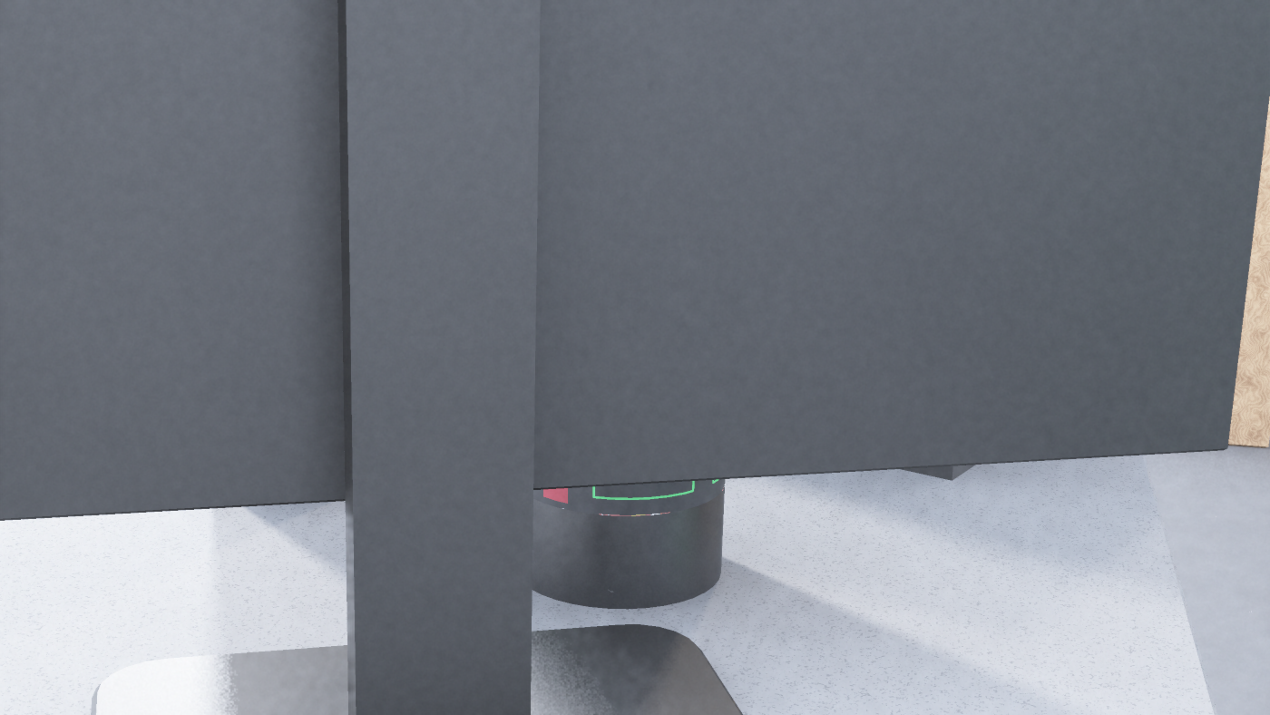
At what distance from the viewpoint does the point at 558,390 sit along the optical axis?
611 millimetres

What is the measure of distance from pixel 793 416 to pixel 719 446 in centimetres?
2.6

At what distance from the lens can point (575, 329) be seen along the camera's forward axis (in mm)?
606

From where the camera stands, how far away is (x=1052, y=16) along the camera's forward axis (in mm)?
616

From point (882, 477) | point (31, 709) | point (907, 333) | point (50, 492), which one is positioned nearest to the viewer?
point (50, 492)

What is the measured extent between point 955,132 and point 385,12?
192 mm

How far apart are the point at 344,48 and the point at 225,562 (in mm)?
329

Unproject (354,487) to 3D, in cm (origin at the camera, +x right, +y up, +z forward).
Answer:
(-8.4, -3.9, 57.5)

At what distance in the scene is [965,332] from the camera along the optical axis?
2.098 ft

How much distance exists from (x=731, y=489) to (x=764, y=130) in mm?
338

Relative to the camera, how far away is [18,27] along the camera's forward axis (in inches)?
21.34

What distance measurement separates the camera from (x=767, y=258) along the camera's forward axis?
615 mm

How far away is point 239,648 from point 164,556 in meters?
0.10

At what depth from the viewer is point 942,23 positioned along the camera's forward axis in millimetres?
607

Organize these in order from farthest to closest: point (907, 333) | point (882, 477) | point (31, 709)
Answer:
1. point (882, 477)
2. point (31, 709)
3. point (907, 333)

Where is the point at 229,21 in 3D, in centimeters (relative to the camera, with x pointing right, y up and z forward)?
(-11.7, 9.7, 55.5)

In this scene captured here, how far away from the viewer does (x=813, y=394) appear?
632 millimetres

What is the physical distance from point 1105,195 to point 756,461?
146 millimetres

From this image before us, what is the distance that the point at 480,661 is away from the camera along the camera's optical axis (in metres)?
0.60

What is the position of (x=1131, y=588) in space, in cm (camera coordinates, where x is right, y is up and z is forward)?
(20.9, -9.7, 81.0)

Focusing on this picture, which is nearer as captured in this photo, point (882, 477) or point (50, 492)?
point (50, 492)
